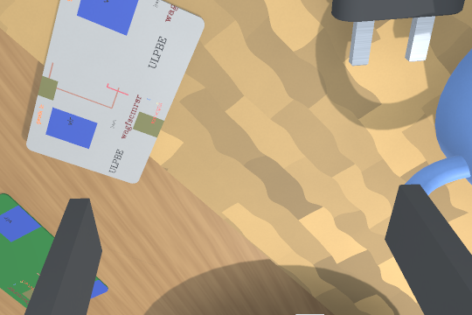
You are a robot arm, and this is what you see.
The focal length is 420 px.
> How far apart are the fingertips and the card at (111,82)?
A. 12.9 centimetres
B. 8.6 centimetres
B. 8.6 centimetres
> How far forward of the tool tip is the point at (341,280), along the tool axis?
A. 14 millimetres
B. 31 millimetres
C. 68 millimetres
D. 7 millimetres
C. 68 millimetres
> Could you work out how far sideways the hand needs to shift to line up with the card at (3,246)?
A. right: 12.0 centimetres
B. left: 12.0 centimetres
B. left: 12.0 centimetres
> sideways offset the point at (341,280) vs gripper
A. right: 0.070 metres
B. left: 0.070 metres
A. right: 0.070 metres
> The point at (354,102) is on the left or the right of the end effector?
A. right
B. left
A. right
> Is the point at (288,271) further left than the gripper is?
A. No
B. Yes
A. No
